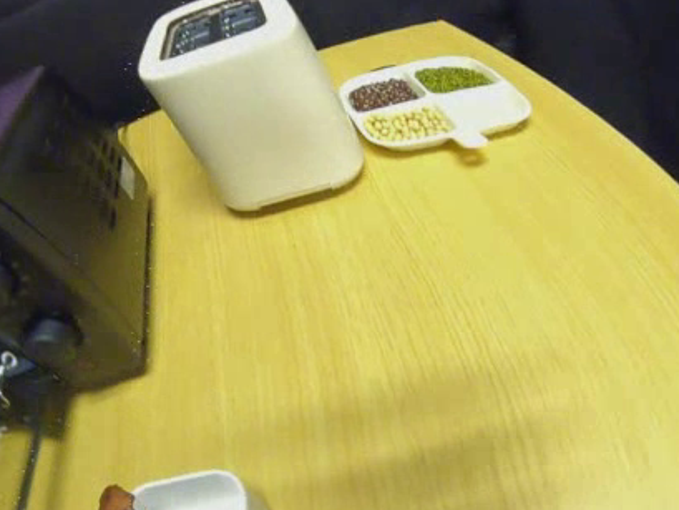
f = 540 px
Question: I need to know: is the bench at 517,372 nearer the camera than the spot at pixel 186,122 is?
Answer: yes

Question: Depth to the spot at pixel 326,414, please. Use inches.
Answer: Maybe 12.2 inches.

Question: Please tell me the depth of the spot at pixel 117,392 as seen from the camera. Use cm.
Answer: It's roughly 35.2 centimetres from the lens.

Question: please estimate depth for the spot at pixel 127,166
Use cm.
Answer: 46.3 centimetres from the camera.

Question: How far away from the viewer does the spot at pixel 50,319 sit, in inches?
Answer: I'd estimate 11.3 inches.

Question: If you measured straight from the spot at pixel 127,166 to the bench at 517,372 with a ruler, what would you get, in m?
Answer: About 0.370 metres apart.

